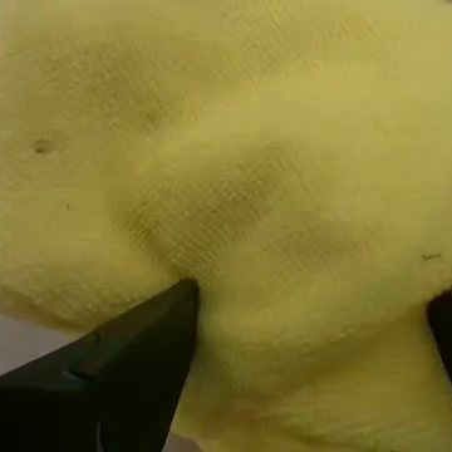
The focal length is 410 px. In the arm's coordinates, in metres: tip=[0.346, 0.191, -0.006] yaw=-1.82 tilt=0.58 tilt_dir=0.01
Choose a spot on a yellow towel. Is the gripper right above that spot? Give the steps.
Yellow towel: at (337, 156)
Where the gripper would land: (321, 297)
Offset right in the image ~ 0.005 m
Offset up in the image ~ 0.031 m
Image right, in the arm's axes = (cos(yaw), sin(yaw)) = (cos(-1.82), sin(-1.82)) = (-0.247, -0.969)
Image up, in the arm's axes = (-sin(yaw), cos(yaw)) = (0.969, -0.247)
Move = offset right * image right + offset up * image up = 0.005 * (-0.247, -0.969) + 0.031 * (0.969, -0.247) = (0.029, -0.013) m
New position = tip + move = (0.346, 0.191) + (0.029, -0.013) = (0.375, 0.178) m
Length of the move = sqrt(0.029**2 + (-0.013)**2) = 0.032 m
Lined up (within 0.02 m)? 0.032 >= 0.02, so no
